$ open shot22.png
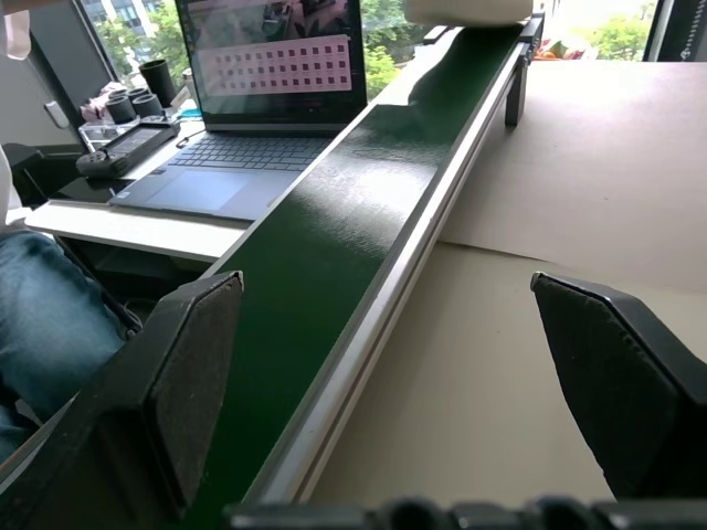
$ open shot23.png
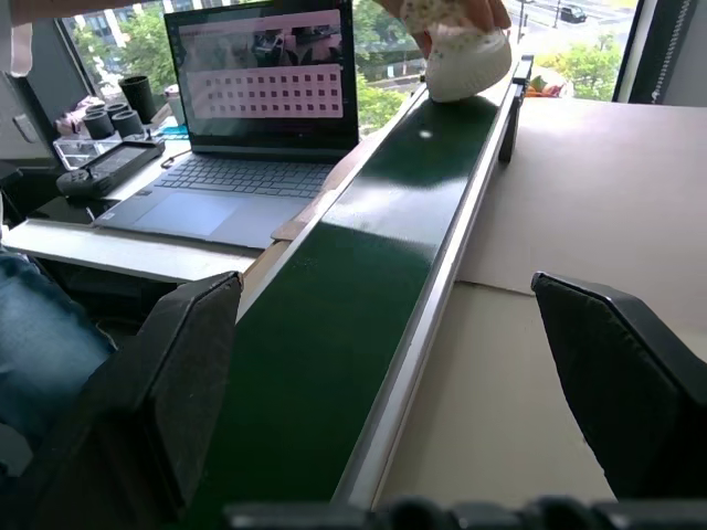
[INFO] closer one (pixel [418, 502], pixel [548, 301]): Pixel [418, 502].
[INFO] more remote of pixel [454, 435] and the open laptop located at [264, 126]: The open laptop located at [264, 126].
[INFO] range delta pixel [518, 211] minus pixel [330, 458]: 215 millimetres.
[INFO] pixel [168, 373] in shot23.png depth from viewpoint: 64 millimetres.
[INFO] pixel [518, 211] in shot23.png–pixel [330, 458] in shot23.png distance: 279 millimetres.
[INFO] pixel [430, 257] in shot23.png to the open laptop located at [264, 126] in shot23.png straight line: 496 millimetres.
